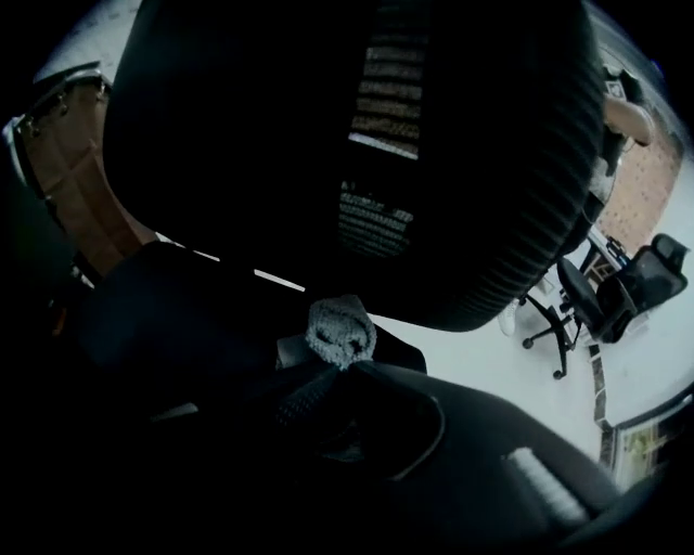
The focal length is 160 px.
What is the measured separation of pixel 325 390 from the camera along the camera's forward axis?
0.089 m

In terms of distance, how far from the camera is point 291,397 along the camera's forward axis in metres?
0.062

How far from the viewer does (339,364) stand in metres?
0.098

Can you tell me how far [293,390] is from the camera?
0.064 metres

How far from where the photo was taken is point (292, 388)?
65 millimetres

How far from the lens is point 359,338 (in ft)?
0.340

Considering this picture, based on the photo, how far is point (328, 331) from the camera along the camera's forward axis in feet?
0.342

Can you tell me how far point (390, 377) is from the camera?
7.5 centimetres

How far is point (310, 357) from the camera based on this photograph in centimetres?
10.4
